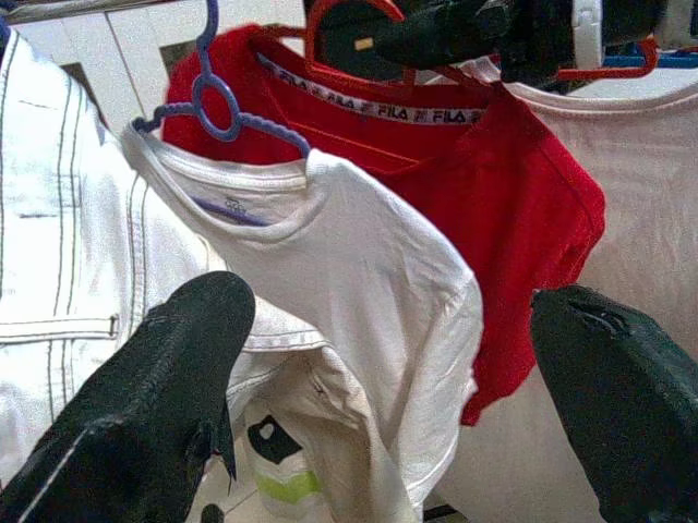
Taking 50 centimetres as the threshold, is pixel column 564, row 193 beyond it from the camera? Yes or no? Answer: no
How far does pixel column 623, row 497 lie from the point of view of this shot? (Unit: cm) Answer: 7.0 centimetres
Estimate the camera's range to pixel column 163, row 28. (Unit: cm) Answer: 74.9 centimetres
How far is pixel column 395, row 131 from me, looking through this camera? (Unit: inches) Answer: 12.4 inches
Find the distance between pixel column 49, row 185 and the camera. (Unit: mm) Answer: 214 millimetres
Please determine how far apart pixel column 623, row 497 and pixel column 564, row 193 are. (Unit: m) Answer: 0.233 metres
